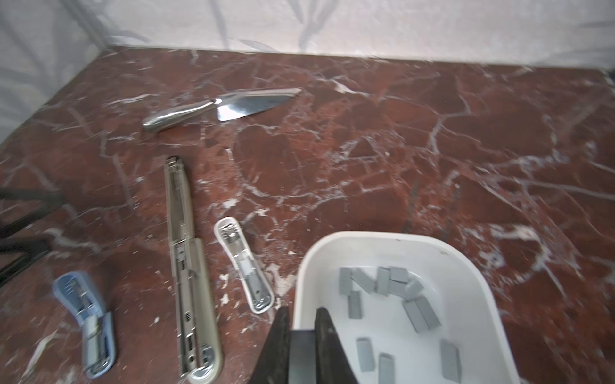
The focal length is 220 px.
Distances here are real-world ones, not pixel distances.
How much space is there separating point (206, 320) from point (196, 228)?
0.383 ft

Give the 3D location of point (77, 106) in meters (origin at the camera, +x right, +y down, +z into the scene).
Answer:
(-0.496, -0.183, 0.484)

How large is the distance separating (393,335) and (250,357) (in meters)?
0.151

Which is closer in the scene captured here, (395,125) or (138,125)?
(395,125)

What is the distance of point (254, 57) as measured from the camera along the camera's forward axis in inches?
19.88

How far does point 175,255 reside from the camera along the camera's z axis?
10.40 inches

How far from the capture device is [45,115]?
0.482 metres

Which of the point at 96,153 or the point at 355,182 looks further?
the point at 96,153

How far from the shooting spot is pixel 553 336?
0.701 feet

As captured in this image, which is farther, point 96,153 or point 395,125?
point 96,153

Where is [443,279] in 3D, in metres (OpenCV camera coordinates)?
(0.148, 0.083, 0.222)

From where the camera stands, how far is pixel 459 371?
20.0 centimetres

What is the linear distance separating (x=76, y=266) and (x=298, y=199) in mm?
322

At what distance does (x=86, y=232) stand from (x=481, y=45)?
2.509 ft

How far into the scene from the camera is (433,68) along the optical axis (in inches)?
16.70

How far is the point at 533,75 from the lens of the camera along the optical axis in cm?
38.9

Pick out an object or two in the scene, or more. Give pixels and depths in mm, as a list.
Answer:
- white tray (366, 236): 213 mm

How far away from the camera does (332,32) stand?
18.78 inches
